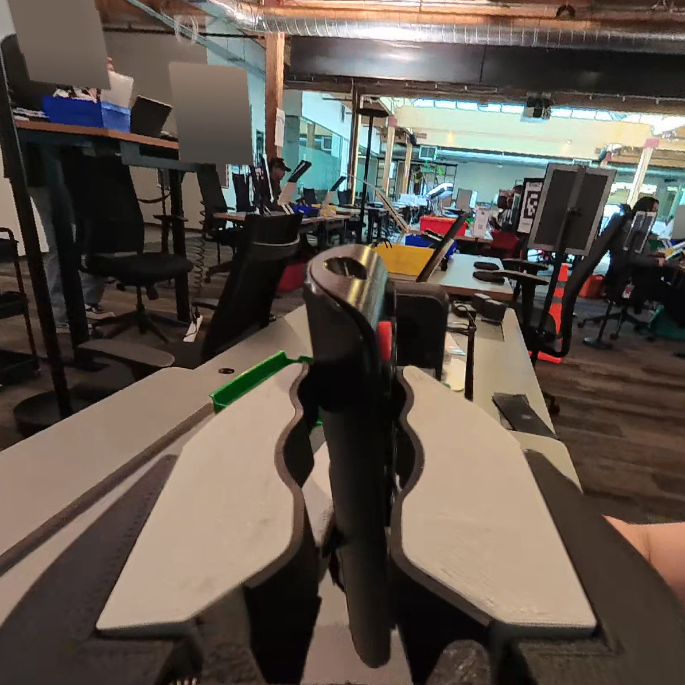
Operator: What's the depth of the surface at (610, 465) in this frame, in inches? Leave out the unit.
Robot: 82.6
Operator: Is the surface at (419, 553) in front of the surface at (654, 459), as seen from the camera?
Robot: Yep
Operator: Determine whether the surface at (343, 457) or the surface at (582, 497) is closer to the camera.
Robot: surface at (582, 497)
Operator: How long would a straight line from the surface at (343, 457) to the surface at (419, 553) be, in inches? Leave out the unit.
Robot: 2.4
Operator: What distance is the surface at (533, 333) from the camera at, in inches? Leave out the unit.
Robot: 81.6
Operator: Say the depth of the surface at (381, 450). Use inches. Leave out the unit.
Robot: 4.9
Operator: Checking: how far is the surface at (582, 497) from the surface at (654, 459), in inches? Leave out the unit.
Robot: 104.7
